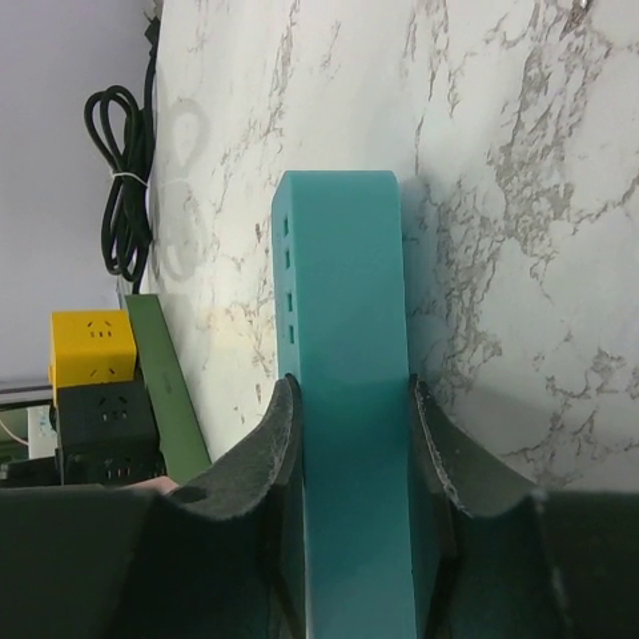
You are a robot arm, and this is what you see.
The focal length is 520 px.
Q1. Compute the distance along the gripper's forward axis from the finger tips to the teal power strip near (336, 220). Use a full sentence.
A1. The axial distance from the jaws to the teal power strip near (336, 220) is 3.2 cm.

